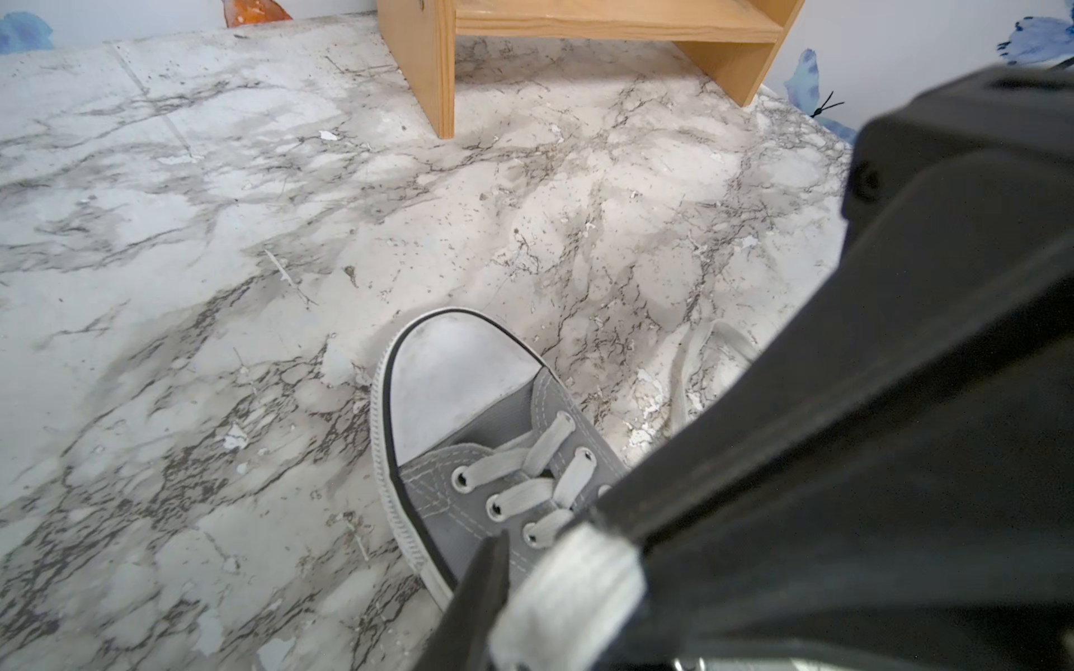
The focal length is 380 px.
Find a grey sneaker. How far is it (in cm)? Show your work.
Position in the image: (490, 455)
Opposite edges: (387, 512), (559, 382)
Span in the image = √((559 − 387)² + (512 − 382)²) = 216 px
Actual span ≈ 8.3 cm
Depth = focal length × actual span / span in the image = 380 × 8.3 / 216 = 14.6 cm
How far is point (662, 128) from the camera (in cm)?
37.4
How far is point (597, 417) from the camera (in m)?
0.20
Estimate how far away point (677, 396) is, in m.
0.22
